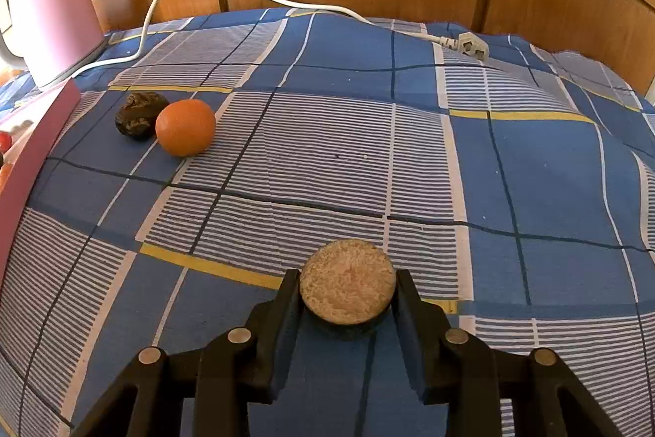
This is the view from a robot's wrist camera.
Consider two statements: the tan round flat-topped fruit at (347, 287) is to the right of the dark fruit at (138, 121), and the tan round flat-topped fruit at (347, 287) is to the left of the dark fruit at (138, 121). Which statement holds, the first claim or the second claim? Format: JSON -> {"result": "the first claim"}
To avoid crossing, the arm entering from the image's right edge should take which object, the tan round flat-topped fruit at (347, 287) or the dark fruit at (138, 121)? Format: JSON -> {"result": "the tan round flat-topped fruit"}
